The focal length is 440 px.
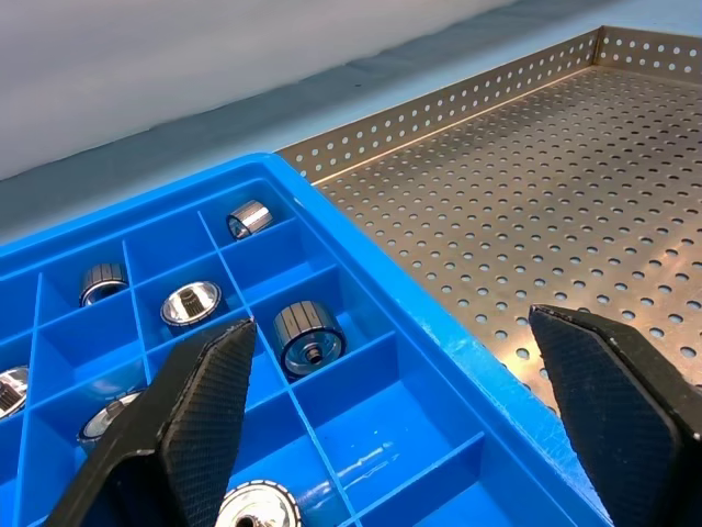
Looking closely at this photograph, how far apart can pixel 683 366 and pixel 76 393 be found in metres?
0.28

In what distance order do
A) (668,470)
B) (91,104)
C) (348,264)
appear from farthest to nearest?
(91,104)
(348,264)
(668,470)

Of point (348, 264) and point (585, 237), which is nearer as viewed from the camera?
point (348, 264)

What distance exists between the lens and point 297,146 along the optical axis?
37.2cm

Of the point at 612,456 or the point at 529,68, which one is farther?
the point at 529,68

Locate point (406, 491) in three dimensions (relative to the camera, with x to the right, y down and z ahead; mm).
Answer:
(18, 72, 140)

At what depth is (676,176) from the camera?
309 mm

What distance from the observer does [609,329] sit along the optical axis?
0.08 m

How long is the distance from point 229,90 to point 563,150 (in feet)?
1.42

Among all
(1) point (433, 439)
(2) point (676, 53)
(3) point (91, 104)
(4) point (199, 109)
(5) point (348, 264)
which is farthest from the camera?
(4) point (199, 109)

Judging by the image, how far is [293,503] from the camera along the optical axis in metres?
0.15

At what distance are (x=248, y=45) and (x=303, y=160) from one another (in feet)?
0.94

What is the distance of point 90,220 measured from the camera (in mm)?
277

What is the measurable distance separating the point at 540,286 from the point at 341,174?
21.3 cm

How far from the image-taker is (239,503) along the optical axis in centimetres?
15.1

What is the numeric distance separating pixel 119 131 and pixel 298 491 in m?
0.53

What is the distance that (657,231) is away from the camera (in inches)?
10.65

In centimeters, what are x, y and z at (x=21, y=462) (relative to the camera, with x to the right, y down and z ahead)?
(-12.9, 7.5, 16.8)

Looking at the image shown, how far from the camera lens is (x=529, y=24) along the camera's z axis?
635mm

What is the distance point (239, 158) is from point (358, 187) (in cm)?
11.0

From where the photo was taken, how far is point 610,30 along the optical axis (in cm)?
45.9

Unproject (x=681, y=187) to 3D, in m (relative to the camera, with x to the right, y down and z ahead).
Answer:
(0.234, -0.060, 0.299)

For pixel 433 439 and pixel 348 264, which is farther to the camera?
pixel 348 264
